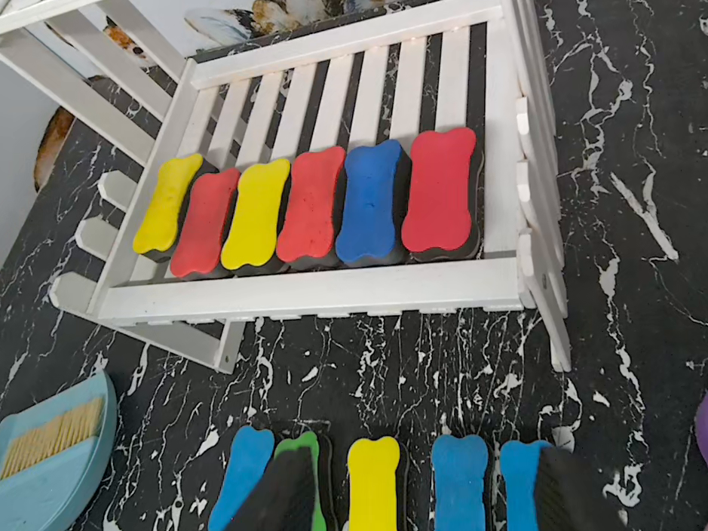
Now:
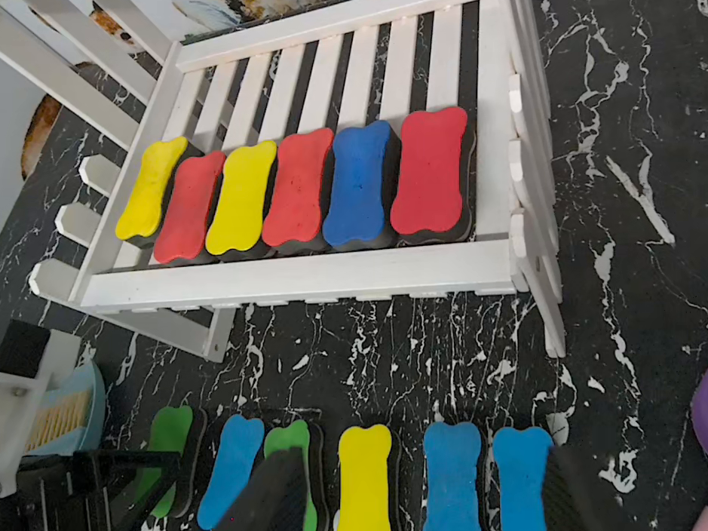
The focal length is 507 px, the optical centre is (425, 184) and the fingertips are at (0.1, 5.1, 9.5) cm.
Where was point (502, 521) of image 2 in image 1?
out of view
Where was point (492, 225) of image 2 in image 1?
[500, 243]
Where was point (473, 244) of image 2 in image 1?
[481, 261]
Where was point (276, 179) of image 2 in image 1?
[289, 196]
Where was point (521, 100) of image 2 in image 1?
[528, 122]
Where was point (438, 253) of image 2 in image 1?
[447, 270]
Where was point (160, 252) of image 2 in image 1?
[176, 266]
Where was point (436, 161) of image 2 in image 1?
[445, 180]
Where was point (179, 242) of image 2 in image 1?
[194, 257]
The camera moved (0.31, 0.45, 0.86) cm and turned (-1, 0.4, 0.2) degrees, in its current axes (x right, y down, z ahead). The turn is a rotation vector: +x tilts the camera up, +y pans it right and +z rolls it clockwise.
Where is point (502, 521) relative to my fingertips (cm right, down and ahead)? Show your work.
In image 1: out of view, so can't triangulate
Estimated depth ≈ 29.4 cm
Right of the camera ≈ 4.5 cm
Down from the camera ≈ 18.2 cm
From the fingertips = (right, down, depth) − fingertips = (4.5, 18.2, 29.4) − (0.1, 5.1, 9.5) = (4.4, 13.1, 19.9) cm
Between the fingers? no
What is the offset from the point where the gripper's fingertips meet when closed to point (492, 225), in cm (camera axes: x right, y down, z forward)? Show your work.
In image 1: (500, 243)
Lens distortion: small
With the camera's turn undone = (500, 243) rotated by (1, -0.4, -0.2) degrees = (496, 234)
Shift in y = 234 − 225 = 9 px, too small to triangulate
Estimated depth ≈ 26.0 cm
Right of the camera ≈ 3.5 cm
Down from the camera ≈ 1.9 cm
From the fingertips = (right, down, depth) − fingertips = (3.5, 1.9, 26.0) − (0.1, 5.1, 9.5) = (3.4, -3.2, 16.5) cm
Between the fingers? no
